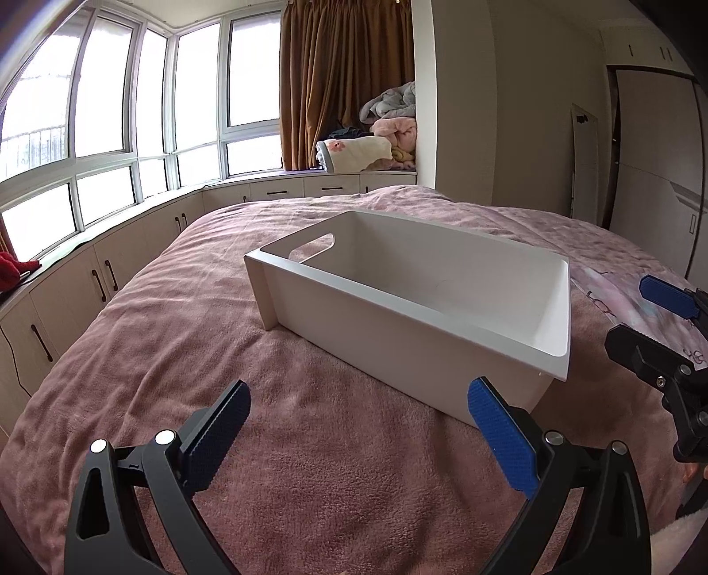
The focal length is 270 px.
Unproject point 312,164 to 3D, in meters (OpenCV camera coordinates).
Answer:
(-0.331, -1.059, 1.827)

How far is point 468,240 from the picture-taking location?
0.28 metres

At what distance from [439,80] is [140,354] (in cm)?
161.4

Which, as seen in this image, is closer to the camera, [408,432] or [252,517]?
[252,517]

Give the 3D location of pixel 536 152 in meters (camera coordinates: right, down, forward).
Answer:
(1.202, -1.021, 1.308)

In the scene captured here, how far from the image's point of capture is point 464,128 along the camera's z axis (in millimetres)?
1163

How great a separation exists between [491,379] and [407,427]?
0.263 ft

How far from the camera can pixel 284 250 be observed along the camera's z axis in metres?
0.30

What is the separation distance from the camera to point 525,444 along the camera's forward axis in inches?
2.45

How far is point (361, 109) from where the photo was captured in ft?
5.47

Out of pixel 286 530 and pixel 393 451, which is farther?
pixel 393 451

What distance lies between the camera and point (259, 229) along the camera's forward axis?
0.57 metres

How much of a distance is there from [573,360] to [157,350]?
0.47 m

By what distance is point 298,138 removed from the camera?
5.833 feet

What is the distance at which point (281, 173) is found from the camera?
177.8 centimetres

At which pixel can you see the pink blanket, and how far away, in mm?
(309, 464), 172 mm

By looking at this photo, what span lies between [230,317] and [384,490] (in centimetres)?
26.4
